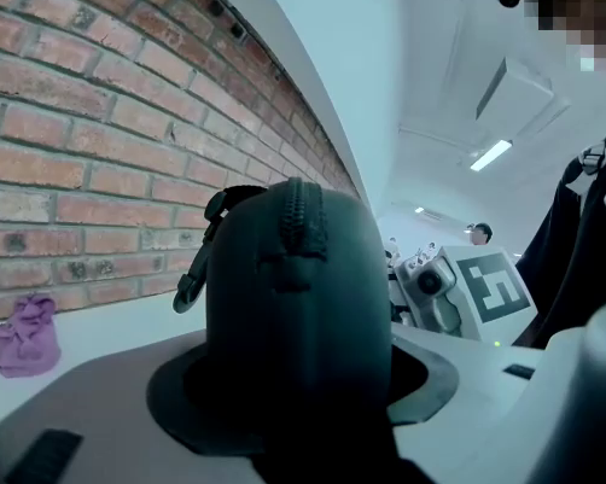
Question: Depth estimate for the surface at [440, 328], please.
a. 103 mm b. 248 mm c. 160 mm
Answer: a

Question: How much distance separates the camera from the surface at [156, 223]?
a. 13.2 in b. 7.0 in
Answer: a

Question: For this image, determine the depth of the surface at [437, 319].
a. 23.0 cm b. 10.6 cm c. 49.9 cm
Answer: b

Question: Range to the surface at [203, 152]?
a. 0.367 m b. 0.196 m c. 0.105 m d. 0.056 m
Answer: a

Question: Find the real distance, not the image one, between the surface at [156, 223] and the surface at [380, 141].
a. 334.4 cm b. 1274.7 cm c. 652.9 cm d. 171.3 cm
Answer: d

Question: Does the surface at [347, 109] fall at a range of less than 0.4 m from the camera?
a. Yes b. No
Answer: b

